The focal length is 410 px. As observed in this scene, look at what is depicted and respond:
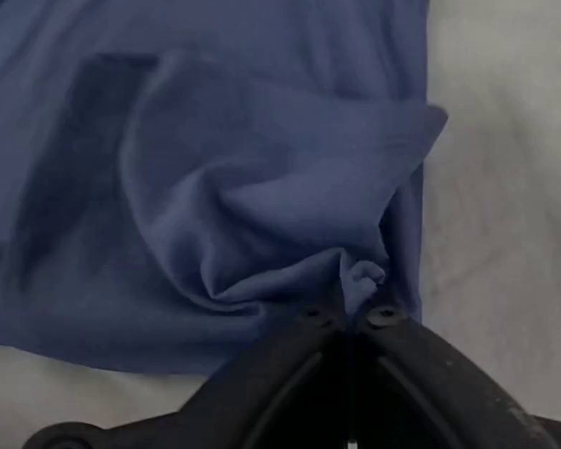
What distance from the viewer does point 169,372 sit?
0.495 ft

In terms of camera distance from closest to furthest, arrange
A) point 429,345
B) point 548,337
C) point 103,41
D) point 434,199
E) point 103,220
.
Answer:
point 429,345, point 548,337, point 434,199, point 103,220, point 103,41

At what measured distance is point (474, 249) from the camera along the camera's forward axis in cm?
11.7

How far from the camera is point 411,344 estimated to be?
80 millimetres

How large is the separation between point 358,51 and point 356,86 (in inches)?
0.68

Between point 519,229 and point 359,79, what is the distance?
82 millimetres

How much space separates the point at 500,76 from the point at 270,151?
0.091 meters

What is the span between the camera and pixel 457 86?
5.15 inches

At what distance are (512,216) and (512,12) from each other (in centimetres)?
8.8

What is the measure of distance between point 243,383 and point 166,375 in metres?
0.091

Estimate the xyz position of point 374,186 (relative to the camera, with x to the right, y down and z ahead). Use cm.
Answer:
(2.9, -1.1, 12.1)

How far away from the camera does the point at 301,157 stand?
14.4 centimetres

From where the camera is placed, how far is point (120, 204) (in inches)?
7.16

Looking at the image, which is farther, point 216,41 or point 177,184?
point 216,41

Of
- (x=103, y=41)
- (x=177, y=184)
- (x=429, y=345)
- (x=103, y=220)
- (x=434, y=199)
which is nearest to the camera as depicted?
(x=429, y=345)

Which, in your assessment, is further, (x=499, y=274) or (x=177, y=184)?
(x=177, y=184)

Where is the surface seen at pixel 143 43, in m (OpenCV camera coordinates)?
(-0.080, -0.094, 0.203)

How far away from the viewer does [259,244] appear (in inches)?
5.49

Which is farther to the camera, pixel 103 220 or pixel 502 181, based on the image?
pixel 103 220

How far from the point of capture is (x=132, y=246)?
0.557ft

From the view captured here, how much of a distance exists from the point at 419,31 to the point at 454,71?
2.5 cm

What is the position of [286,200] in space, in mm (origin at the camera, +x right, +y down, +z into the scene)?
(2, -8, 132)

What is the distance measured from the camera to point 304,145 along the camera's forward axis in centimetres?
14.6
